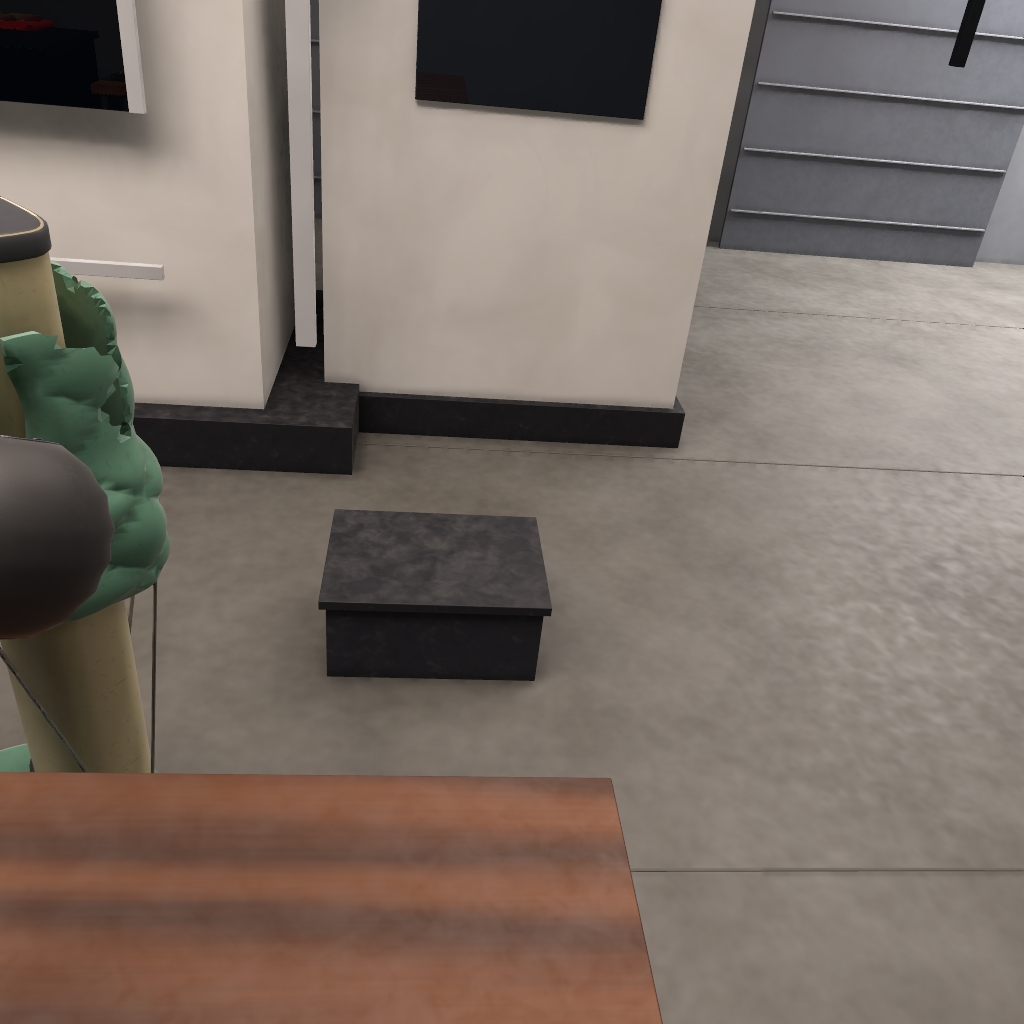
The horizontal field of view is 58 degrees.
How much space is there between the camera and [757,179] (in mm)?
5907

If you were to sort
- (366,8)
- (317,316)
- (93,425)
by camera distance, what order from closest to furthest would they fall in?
(93,425), (366,8), (317,316)

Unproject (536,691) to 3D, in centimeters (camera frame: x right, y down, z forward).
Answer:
(6.1, 44.9, 229.9)

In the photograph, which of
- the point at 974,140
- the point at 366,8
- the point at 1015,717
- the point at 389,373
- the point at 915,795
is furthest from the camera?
the point at 974,140

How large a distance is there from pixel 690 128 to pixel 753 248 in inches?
133.91

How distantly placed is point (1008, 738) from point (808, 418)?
72.73 inches

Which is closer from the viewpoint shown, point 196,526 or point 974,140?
point 196,526

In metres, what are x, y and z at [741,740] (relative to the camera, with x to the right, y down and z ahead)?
(0.555, 0.552, 2.220)

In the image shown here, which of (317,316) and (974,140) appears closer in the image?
(317,316)

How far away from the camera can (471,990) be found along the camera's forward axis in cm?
74.8

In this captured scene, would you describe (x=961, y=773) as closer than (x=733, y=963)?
No

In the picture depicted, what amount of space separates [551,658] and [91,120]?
77.82 inches

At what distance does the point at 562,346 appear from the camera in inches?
130.46

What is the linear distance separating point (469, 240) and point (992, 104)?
14.589 feet

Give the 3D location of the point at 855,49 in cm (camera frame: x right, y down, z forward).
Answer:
(207.3, -279.1, 554.2)

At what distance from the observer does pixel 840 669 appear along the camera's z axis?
8.151ft

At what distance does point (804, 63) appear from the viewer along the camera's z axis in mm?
5563

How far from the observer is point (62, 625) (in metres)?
1.29

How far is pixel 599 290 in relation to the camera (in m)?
3.21

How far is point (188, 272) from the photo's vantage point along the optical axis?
2.83 meters

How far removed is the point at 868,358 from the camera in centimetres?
458.4

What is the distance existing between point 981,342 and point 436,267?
3.34 m

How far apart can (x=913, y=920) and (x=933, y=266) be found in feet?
17.96
